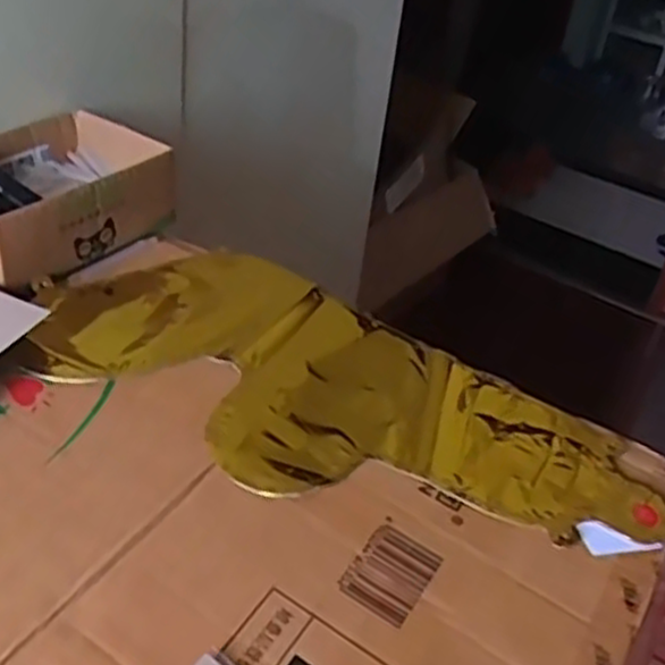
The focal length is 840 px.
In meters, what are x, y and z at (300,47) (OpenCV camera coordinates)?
(-0.071, -0.627, 1.814)

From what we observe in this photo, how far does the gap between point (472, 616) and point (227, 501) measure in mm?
149

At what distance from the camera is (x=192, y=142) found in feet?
6.845

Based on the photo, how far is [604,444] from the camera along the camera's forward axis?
0.583 m

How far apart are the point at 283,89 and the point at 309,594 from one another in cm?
164.3

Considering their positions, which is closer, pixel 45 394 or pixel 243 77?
pixel 45 394

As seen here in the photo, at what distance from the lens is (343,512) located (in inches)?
19.78

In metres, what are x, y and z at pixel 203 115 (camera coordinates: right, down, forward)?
(-0.315, -0.531, 2.016)

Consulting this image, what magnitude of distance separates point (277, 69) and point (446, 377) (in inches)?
57.03

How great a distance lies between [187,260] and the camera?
697 millimetres

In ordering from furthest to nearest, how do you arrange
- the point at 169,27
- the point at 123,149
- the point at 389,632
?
the point at 169,27 → the point at 123,149 → the point at 389,632

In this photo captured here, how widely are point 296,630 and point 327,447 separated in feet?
0.409

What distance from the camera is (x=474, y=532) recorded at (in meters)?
0.512

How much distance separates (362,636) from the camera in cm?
44.5

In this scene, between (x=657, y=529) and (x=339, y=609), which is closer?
(x=339, y=609)

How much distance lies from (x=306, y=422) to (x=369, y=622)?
13.9 cm

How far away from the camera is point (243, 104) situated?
199.0 cm

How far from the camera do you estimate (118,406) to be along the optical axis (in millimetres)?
544

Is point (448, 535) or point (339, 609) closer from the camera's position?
point (339, 609)

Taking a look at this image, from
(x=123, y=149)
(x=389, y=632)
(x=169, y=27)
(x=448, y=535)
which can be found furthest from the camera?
(x=169, y=27)

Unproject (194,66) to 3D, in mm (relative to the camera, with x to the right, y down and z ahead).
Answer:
(-324, -624, 1927)

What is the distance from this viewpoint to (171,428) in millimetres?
531

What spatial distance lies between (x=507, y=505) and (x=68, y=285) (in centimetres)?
36.9
